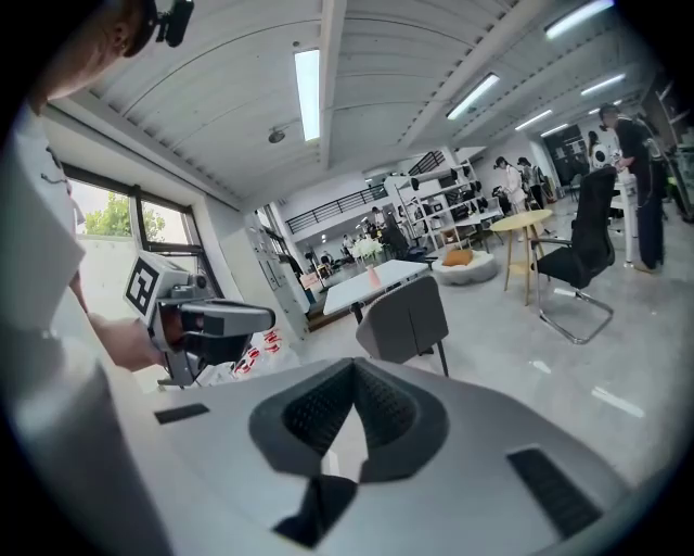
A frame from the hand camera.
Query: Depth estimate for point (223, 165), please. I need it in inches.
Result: around 67 in
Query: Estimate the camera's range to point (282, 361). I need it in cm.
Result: around 136 cm
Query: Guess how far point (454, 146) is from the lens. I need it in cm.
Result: around 327 cm
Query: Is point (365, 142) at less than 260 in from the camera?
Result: yes
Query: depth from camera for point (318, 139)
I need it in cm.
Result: around 219 cm
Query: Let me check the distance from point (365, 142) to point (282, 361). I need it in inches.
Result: around 153 in
